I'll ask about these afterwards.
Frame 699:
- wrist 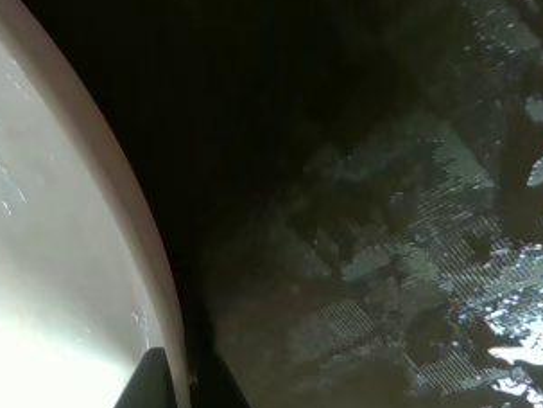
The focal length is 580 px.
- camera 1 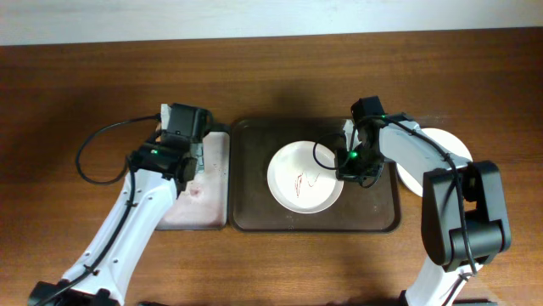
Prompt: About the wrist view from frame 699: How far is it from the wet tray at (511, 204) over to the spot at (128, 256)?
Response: About 5.7 centimetres.

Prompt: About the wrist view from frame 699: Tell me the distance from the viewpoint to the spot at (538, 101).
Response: About 7.5 centimetres.

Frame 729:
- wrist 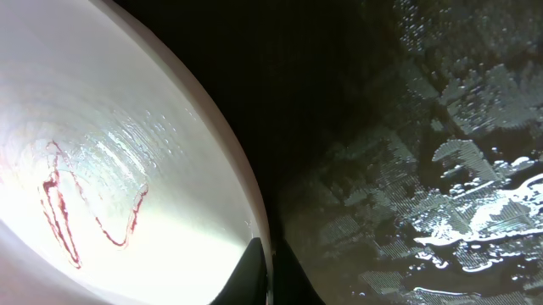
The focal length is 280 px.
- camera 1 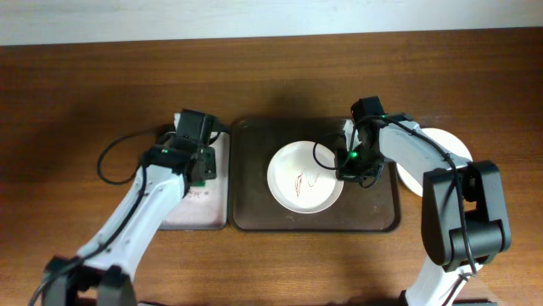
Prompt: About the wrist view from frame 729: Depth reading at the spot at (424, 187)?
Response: About 7.8 centimetres.

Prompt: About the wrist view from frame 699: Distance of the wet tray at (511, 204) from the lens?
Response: About 8.2 centimetres.

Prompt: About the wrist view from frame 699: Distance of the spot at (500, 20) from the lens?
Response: About 7.1 centimetres.

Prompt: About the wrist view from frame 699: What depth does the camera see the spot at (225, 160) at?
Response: About 8.5 centimetres.

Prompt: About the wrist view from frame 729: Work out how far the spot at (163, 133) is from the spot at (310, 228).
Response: About 6.2 centimetres.

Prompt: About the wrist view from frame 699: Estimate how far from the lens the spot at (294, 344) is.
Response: About 10.0 centimetres.

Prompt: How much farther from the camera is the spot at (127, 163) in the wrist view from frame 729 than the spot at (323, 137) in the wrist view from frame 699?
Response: 2.7 centimetres.

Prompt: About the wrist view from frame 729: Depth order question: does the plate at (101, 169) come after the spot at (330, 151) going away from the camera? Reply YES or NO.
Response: YES.

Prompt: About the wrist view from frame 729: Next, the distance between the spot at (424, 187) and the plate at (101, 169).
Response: About 11.9 centimetres.

